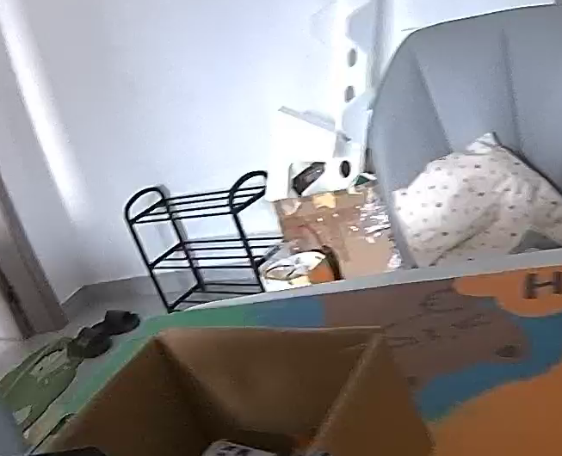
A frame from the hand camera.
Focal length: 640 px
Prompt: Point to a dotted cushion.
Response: <488, 192>

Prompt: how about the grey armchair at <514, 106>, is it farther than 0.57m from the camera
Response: yes

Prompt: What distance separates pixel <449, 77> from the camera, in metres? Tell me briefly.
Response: From the lens, pixel <449, 77> is about 1.06m away.

